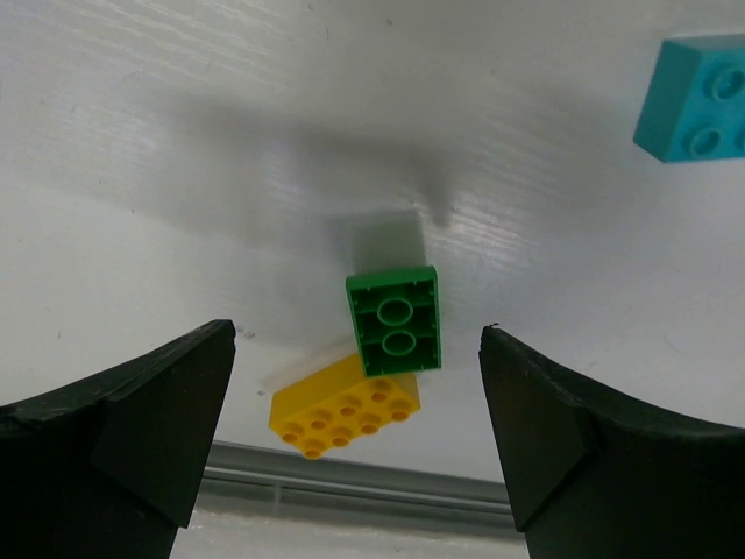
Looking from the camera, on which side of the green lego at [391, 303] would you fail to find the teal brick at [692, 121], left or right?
Left.
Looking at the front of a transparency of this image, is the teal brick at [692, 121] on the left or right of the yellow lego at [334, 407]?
Right.
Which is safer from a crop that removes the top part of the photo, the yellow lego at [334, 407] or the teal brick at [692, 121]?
The yellow lego.
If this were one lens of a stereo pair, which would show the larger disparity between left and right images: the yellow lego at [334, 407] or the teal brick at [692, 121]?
The teal brick.
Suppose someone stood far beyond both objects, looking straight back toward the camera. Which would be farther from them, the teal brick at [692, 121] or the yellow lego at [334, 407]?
The teal brick.
